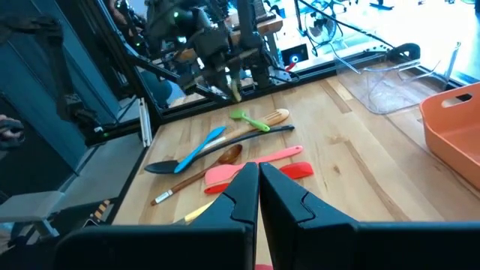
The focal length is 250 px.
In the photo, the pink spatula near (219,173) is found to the left of the gripper.
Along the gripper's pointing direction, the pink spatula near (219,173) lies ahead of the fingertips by 34.7 centimeters.
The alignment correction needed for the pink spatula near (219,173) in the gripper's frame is 5.1 centimeters left and 19.8 centimeters down.
